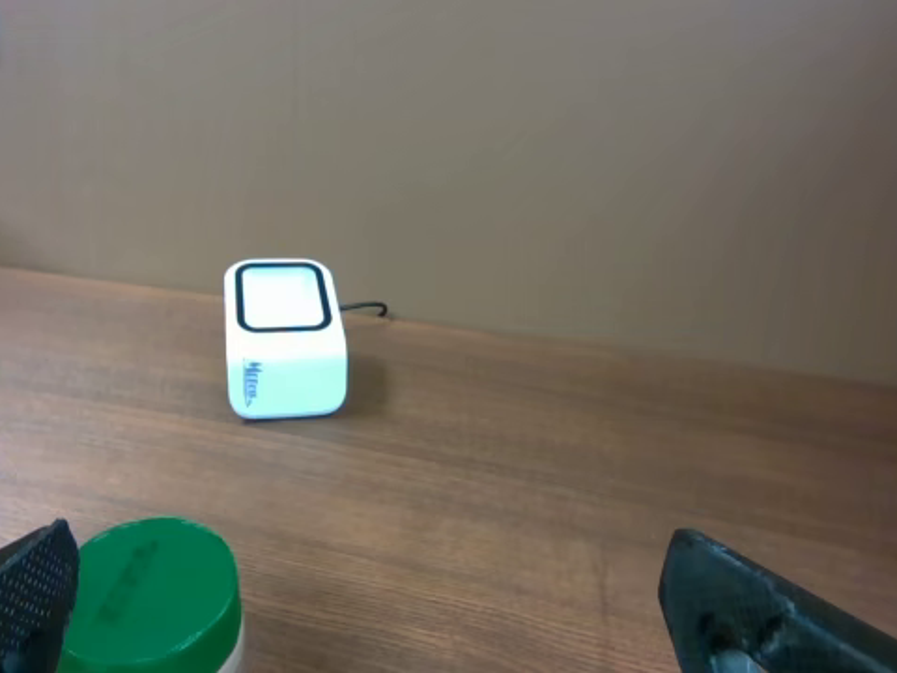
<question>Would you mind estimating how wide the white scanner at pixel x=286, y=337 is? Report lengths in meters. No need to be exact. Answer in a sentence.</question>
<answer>For the white scanner at pixel x=286, y=337, the width is 0.09 meters.</answer>
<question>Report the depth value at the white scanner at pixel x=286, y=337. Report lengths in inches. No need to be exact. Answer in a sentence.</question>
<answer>Seen from the camera, the white scanner at pixel x=286, y=337 lies at a depth of 18 inches.</answer>
